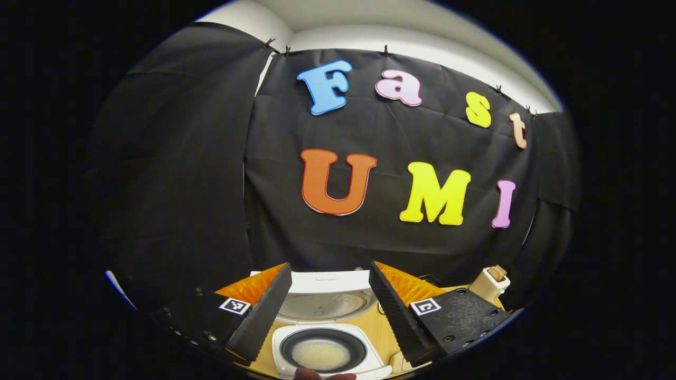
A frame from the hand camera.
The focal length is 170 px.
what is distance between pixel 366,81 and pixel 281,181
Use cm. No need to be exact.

Approx. 65 cm.

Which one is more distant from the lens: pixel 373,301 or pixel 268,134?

Pixel 268,134.

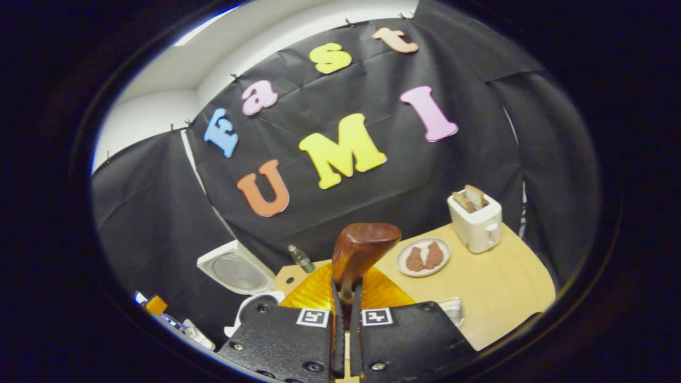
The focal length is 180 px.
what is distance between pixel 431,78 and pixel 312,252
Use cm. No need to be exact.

Approx. 121 cm.

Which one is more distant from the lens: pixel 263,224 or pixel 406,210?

Pixel 263,224.

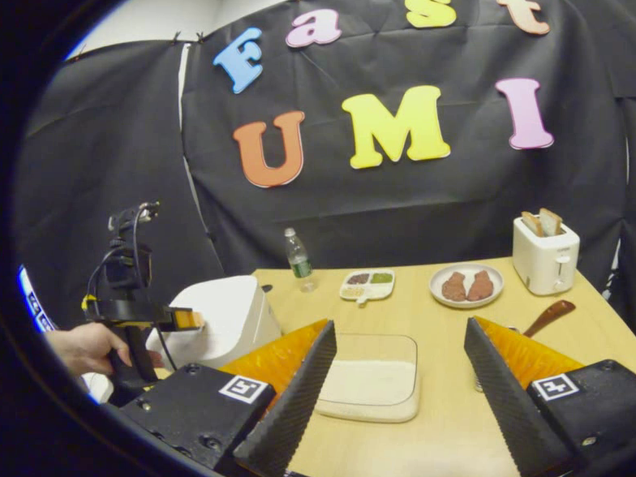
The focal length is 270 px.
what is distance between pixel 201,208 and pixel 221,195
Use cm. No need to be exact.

Approx. 11 cm.

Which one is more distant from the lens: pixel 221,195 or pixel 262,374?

Pixel 221,195.

